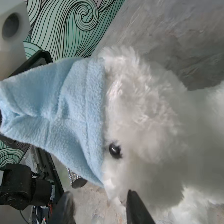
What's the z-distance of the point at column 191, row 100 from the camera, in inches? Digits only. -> 4.8
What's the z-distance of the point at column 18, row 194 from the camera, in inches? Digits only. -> 15.3
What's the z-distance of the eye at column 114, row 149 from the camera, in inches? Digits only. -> 4.6
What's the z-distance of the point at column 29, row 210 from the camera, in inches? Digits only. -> 20.8
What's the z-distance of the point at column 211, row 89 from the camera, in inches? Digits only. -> 4.9
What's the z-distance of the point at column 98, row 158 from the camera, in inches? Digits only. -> 4.8
